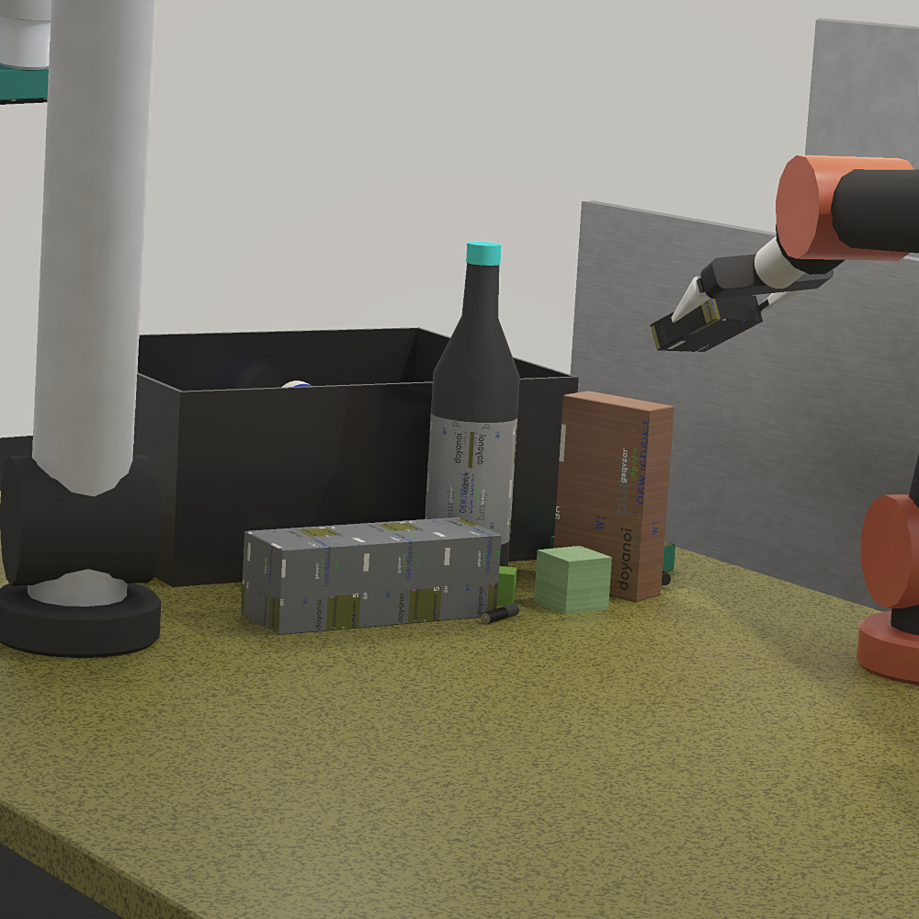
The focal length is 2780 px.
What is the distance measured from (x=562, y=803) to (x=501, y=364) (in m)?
0.633

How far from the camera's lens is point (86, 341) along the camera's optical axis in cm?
210.8

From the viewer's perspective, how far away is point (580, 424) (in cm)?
243.9

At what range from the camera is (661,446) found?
2416 mm

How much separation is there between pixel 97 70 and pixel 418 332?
792mm

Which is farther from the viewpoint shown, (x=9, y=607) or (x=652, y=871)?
(x=9, y=607)

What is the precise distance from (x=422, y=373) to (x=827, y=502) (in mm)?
438

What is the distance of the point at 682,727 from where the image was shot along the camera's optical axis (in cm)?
205.1

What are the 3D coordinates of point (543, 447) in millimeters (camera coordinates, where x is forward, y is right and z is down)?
(2546, 77, -11)

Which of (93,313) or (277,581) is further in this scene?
(277,581)

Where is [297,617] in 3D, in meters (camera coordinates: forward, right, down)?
(2.250, -0.131, 0.128)

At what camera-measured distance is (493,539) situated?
7.645 feet

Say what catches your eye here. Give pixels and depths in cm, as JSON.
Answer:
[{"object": "block", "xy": [572, 579], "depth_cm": 236.6}, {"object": "battery", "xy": [499, 614], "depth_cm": 232.5}]

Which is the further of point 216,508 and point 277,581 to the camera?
point 216,508

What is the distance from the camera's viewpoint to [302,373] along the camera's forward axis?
2.742m

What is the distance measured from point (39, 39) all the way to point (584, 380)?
0.937 m

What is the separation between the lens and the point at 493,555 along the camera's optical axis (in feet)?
7.657

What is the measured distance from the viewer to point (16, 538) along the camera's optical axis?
2142 millimetres
